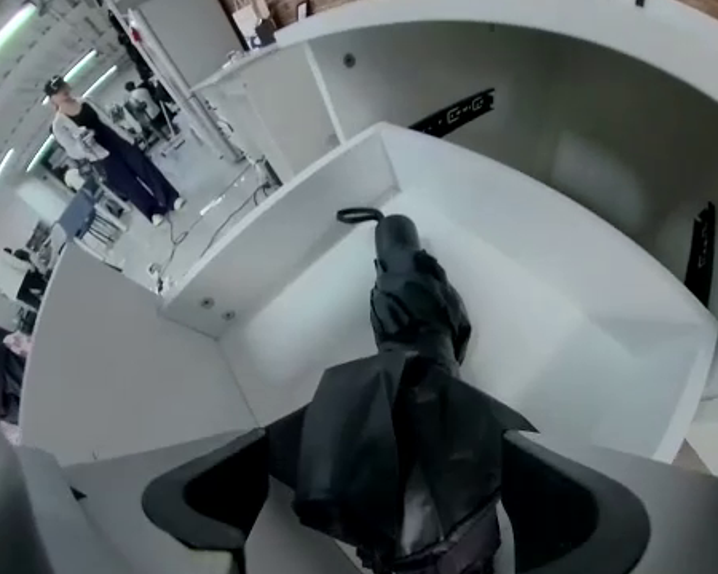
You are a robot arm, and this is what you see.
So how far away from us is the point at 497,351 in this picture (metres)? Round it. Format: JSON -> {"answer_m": 0.16}
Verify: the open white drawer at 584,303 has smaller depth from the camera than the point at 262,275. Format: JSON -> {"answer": true}
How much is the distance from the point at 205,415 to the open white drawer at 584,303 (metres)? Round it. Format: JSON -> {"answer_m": 0.32}
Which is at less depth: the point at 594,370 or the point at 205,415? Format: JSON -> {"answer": "point at 594,370"}
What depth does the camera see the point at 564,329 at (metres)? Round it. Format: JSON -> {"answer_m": 0.15}
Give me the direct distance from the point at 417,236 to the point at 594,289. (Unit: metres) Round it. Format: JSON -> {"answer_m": 0.15}
